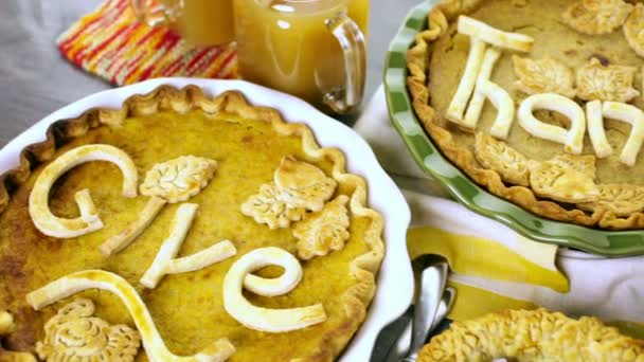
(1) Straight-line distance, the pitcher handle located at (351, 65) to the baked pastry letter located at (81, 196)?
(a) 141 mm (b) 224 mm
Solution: b
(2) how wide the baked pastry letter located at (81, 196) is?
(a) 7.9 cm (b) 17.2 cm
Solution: a
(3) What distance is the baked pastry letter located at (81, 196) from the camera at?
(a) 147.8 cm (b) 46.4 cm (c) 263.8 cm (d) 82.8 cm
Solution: d
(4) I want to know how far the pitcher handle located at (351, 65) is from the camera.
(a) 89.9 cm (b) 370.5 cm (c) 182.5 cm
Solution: a
